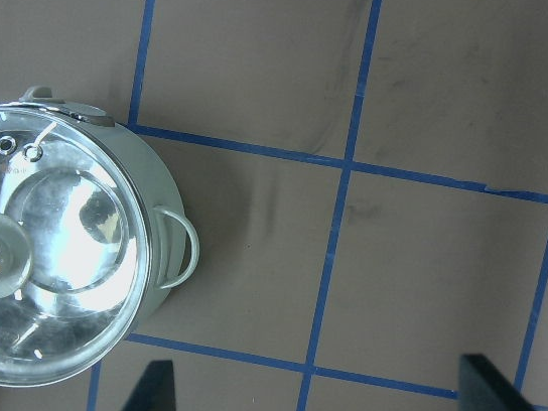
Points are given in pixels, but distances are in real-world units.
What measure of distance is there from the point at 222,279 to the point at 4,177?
9.74 inches

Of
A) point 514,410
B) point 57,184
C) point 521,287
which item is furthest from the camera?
point 521,287

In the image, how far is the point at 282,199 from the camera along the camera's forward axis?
0.519 meters

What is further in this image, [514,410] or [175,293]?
[175,293]

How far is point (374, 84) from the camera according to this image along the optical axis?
49.9cm

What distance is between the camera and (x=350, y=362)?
537 mm

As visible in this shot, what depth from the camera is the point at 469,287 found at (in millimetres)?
520

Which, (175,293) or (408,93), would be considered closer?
(408,93)

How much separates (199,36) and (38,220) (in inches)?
10.19

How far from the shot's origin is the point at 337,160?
1.677 ft

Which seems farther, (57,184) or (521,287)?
(521,287)

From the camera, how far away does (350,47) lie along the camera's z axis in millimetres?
496

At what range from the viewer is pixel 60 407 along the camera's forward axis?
563 mm

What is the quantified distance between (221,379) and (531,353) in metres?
0.355

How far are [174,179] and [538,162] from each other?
1.312 ft

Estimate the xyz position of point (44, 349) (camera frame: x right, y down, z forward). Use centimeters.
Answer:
(-21.6, 13.5, 44.6)

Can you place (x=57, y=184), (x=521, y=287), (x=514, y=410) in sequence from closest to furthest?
(x=514, y=410) → (x=57, y=184) → (x=521, y=287)

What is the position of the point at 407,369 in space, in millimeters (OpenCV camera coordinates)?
(152, 187, 534)

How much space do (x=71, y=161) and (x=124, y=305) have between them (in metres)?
0.151

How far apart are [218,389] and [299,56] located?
390 millimetres

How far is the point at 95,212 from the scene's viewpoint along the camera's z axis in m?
0.490

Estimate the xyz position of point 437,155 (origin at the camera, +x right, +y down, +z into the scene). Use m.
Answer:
(0.179, -0.055, 0.505)

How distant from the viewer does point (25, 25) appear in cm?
51.1
